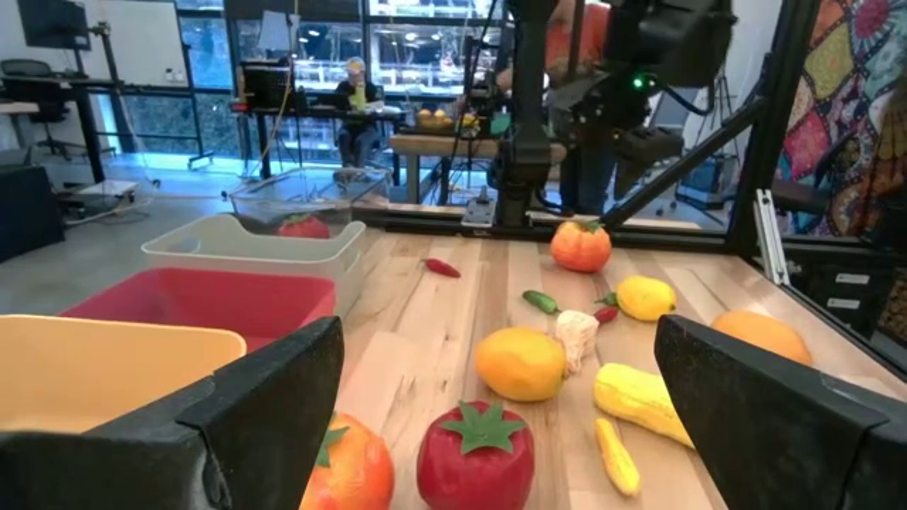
[request] Determine the axial distance between the fingertips and the red tomato at pixel x=479, y=480. In mm, please. Return JSON.
[reply] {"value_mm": 82}
[request] As seen by the hand camera, should the hand move up or down to line up on the red tomato at pixel x=479, y=480? Return JSON.
[reply] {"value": "down"}
